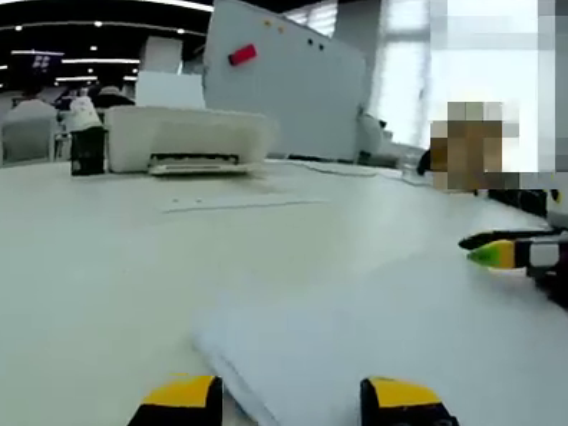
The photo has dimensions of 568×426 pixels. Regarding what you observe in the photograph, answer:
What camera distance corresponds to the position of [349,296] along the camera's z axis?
8.77 inches

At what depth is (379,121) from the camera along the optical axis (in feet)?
8.090

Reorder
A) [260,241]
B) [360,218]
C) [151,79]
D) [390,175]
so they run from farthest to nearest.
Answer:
[390,175], [151,79], [360,218], [260,241]

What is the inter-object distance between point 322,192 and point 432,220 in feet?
0.752

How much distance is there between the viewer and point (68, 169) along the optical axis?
603 millimetres

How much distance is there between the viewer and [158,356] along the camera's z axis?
0.134 m

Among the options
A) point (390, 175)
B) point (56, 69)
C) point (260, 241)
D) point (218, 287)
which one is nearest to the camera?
point (218, 287)

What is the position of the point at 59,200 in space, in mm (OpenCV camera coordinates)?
(-340, -28, 367)

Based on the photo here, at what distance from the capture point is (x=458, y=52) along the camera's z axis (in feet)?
6.512

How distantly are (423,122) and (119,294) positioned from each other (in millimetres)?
2734

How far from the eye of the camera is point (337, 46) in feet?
4.203

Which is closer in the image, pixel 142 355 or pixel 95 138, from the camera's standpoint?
pixel 142 355

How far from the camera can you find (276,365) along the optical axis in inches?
5.62

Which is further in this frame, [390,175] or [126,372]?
[390,175]

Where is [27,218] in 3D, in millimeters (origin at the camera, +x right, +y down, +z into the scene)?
(-322, -2, 279)

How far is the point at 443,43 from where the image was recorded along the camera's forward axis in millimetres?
2080

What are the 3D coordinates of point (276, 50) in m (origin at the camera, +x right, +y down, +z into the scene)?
(-0.031, -0.650, 1.088)

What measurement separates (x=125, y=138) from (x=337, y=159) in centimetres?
111.6

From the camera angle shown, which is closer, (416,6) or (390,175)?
(390,175)

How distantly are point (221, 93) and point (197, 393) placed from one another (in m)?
1.051

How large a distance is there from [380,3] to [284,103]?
241.0 cm

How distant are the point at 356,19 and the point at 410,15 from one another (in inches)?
26.78

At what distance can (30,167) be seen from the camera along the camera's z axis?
60.8cm
